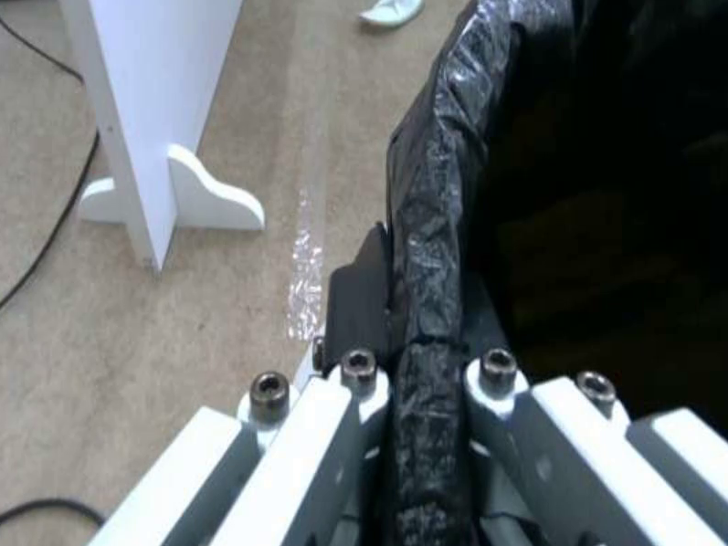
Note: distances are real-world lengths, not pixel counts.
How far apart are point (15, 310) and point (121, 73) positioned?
1.006ft

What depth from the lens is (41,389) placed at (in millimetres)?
542

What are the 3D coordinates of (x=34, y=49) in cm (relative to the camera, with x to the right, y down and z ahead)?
(-70.5, -35.8, 93.1)

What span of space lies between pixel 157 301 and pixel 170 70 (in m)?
0.254

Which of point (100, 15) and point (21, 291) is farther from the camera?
point (21, 291)

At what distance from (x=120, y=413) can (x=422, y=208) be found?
21.58 inches

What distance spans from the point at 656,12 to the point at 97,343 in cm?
64.2

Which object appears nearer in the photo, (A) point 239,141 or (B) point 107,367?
(B) point 107,367

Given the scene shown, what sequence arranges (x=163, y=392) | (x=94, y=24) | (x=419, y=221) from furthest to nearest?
(x=163, y=392) > (x=94, y=24) > (x=419, y=221)

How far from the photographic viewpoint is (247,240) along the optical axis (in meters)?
0.709

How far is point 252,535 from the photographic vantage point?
62 millimetres

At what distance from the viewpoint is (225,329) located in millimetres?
618

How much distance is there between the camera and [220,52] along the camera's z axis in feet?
3.075

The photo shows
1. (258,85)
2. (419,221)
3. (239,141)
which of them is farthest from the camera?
(258,85)

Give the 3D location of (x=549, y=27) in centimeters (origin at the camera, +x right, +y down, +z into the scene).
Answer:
(5.3, -5.2, 12.5)

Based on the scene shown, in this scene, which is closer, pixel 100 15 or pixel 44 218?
pixel 100 15

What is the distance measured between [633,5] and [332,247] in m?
0.602

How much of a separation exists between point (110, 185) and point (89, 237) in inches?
2.71

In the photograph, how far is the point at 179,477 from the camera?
0.072m

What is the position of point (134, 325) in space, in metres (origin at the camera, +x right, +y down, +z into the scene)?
(-0.312, 0.054, 0.604)

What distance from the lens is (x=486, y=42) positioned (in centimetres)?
11.8

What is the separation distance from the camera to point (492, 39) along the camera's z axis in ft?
0.389

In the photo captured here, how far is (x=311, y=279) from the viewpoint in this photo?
68.0 cm
